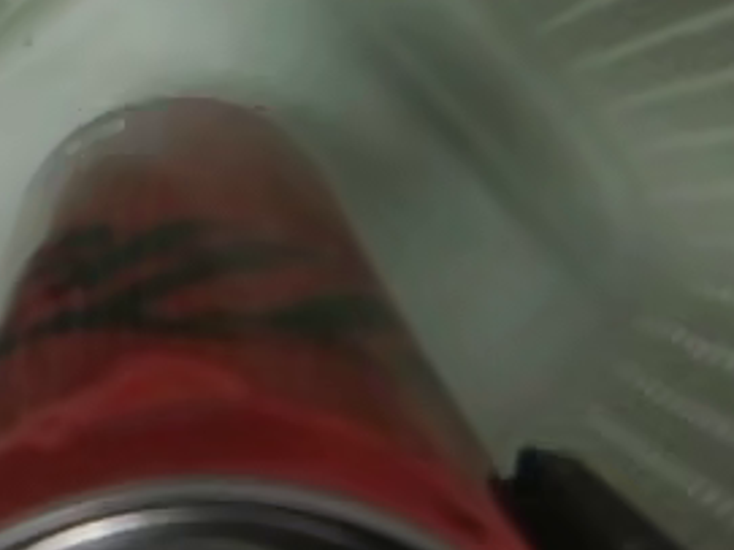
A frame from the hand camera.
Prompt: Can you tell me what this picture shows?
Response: A blurry close-up shows a red, rounded object with dark markings and a shiny silvery rim at the bottom edge, in front of a pale, greenish-white ribbed surface.

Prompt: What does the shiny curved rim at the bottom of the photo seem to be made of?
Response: It looks like metal.

Prompt: Who is nearer to the camera, the surface at 47,442 or the point @ 708,107? Return JSON.
Response: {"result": "surface at 47,442"}

